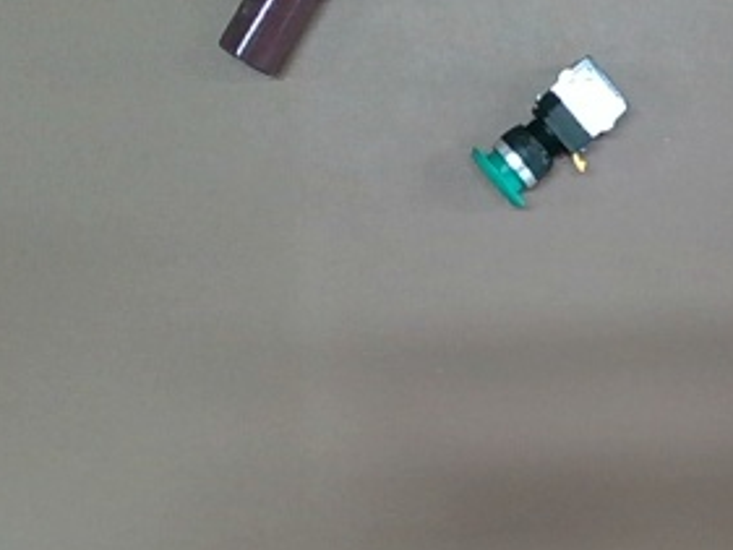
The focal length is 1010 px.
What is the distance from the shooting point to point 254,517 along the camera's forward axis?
57.8cm

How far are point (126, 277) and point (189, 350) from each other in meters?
0.05

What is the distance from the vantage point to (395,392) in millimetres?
555

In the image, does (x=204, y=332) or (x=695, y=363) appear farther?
(x=204, y=332)

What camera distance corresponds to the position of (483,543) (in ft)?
1.82

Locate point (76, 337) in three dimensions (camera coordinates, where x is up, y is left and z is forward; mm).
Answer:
(-35, 153, 583)

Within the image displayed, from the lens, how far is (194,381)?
574 mm

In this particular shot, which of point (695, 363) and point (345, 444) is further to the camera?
point (345, 444)

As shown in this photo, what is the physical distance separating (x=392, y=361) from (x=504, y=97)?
0.15 m

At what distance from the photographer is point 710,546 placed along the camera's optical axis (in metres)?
0.53

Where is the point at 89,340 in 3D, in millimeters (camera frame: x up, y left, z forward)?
(-36, 146, 582)

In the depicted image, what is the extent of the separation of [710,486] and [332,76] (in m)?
0.30

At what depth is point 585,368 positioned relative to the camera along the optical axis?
53.4 centimetres

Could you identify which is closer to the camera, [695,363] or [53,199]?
[695,363]

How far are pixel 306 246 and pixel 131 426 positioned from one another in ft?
0.46

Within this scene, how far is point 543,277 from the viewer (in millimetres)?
533

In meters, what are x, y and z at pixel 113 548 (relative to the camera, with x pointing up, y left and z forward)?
(-0.154, 0.139, 0.594)

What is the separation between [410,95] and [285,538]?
0.832 feet

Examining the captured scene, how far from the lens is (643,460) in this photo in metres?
0.53

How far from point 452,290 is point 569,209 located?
0.08 meters

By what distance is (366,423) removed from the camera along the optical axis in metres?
0.56
